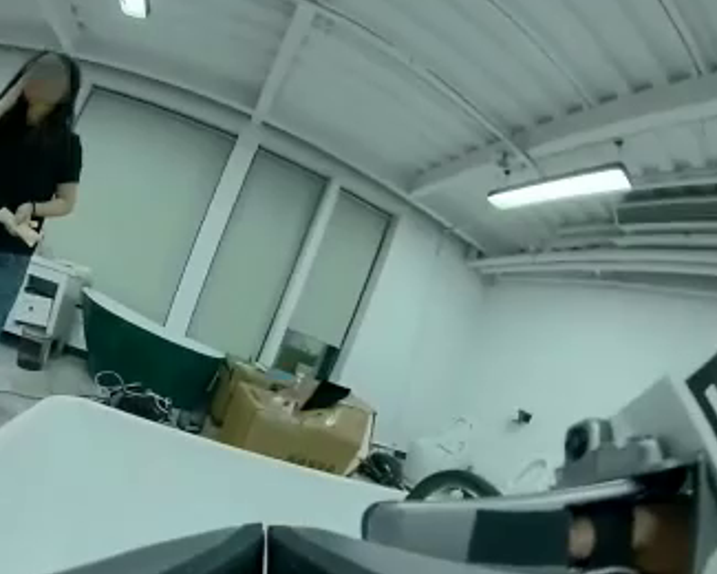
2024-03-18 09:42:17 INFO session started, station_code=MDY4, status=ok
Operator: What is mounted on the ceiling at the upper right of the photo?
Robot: It is a long, lit light fixture.
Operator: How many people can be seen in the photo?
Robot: One person
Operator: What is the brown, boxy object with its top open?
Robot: It is a cardboard box.
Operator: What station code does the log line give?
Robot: MDY4
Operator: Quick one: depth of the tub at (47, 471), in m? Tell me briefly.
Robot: About 0.43 m from the camera.
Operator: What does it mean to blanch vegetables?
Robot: Boil them briefly, then cool them quickly
